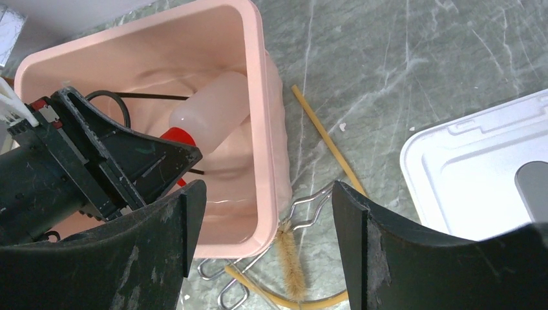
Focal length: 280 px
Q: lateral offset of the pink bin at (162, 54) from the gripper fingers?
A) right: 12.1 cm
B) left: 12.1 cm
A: B)
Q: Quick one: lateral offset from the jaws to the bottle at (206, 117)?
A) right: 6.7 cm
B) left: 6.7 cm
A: B)
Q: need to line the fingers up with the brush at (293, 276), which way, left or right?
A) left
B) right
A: B)
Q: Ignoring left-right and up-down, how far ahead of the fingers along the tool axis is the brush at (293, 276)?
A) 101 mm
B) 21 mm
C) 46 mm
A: B)
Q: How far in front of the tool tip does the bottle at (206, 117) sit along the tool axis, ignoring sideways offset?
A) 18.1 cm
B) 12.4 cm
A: B)
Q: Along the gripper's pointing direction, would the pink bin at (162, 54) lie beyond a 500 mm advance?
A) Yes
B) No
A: B)
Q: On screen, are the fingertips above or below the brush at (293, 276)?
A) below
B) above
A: B)
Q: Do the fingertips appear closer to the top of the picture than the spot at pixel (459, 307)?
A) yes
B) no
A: A)
